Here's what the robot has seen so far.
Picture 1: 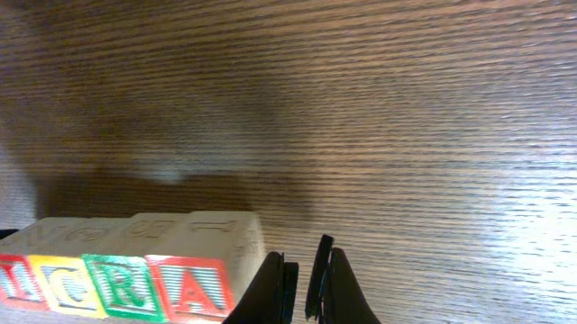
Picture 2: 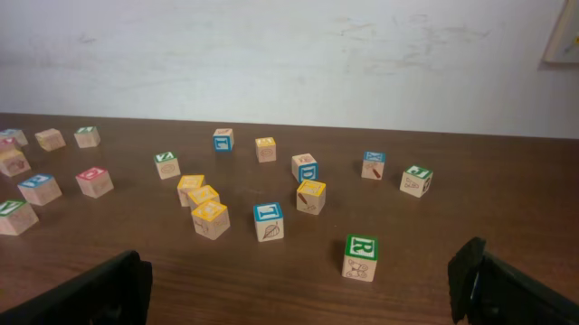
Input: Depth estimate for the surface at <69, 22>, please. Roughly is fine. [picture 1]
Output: 11 cm
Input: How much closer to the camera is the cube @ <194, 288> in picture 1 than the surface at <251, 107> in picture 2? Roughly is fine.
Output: 55 cm
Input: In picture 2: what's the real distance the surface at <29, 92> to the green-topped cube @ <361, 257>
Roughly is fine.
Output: 88 cm
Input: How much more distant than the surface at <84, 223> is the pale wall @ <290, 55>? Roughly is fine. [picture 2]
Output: 20 cm
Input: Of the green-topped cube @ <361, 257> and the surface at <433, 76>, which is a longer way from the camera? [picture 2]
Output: the surface at <433, 76>
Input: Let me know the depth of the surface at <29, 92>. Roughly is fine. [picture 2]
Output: 72 cm
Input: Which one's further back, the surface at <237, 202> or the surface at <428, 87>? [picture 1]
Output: the surface at <237, 202>
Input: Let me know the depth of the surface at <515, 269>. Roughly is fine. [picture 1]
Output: 10 cm
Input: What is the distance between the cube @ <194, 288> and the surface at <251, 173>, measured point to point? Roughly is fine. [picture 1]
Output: 5 cm
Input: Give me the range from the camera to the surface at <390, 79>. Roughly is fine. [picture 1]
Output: 9 cm
